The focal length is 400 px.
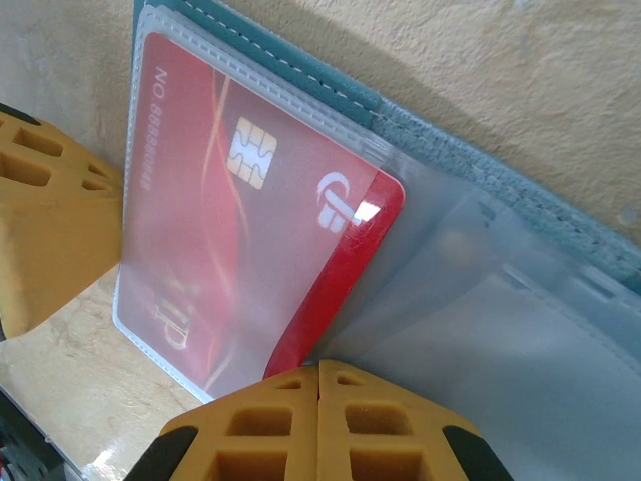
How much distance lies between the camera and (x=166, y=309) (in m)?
0.10

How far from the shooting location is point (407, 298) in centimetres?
7.4

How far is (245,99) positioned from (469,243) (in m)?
0.04

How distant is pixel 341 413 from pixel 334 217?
0.03 m

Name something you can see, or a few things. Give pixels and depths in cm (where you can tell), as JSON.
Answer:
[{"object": "clear sleeves", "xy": [521, 331]}, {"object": "red credit card", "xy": [230, 230], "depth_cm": 8.1}]

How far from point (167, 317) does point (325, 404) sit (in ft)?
0.18

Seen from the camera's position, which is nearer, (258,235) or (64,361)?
(258,235)

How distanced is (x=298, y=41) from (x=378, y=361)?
0.215ft

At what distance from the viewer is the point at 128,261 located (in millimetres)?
105

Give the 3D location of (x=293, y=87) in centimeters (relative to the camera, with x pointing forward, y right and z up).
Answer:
(6.5, -0.4, 2.5)

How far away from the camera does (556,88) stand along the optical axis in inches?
2.13

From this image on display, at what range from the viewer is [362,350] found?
0.09m

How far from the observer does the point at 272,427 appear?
0.241 feet

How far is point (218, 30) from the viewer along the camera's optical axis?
2.89 inches

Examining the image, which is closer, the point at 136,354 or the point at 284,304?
the point at 284,304

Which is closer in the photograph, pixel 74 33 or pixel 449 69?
pixel 449 69

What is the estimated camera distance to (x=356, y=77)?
0.225ft

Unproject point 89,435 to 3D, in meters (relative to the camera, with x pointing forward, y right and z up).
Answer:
(0.219, -0.128, -0.110)
